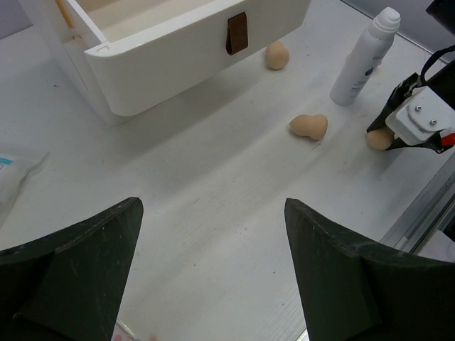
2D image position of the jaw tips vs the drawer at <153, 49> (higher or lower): lower
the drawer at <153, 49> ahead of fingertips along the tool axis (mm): 139
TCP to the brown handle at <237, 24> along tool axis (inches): 7
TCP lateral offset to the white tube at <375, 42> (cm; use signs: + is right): 21
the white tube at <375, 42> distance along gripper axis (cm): 29
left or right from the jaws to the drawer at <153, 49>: left
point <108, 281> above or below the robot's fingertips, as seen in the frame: below
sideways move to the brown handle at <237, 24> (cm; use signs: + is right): 2
